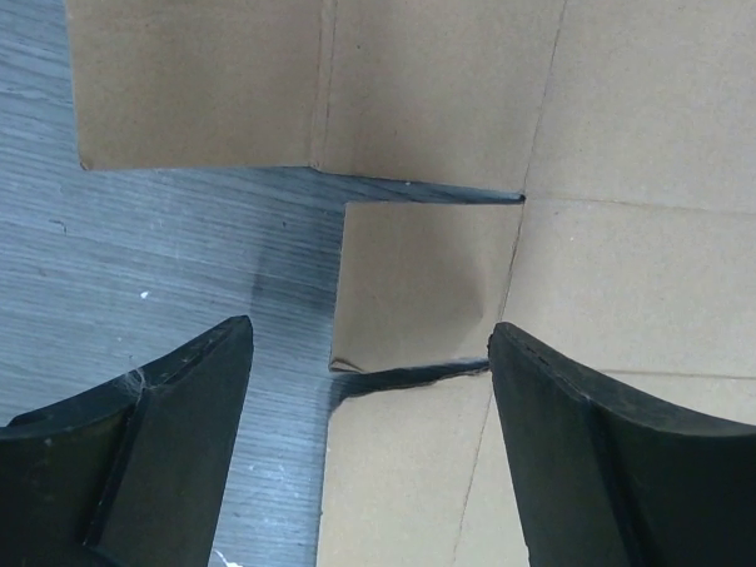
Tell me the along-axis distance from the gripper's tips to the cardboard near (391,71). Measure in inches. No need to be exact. 2 in
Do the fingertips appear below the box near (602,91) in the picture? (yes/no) Yes
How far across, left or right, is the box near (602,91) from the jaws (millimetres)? 68 mm right
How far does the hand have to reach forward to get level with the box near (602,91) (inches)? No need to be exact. 2 in
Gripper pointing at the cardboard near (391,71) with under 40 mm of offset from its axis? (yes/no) No
